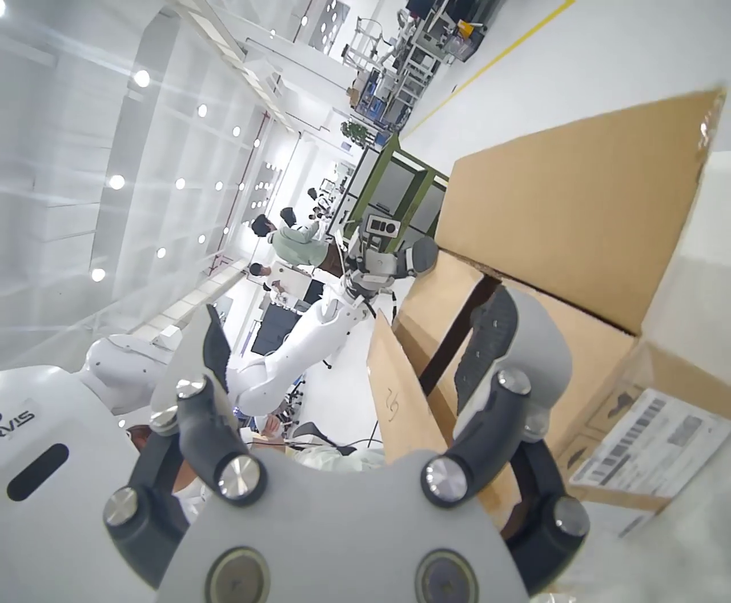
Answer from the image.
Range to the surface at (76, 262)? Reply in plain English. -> Relative to the camera, the surface at (76, 262) sits at a depth of 3748 mm.
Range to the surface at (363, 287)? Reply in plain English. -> Relative to the camera, the surface at (363, 287) sits at a depth of 459 mm.
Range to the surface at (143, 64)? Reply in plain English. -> Relative to the camera, the surface at (143, 64) sits at a depth of 3425 mm.
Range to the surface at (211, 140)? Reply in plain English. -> Relative to the camera, the surface at (211, 140) sits at a depth of 5313 mm.
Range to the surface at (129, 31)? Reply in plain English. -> Relative to the camera, the surface at (129, 31) sits at a depth of 3007 mm.
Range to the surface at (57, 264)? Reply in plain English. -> Relative to the camera, the surface at (57, 264) sits at a depth of 3482 mm.
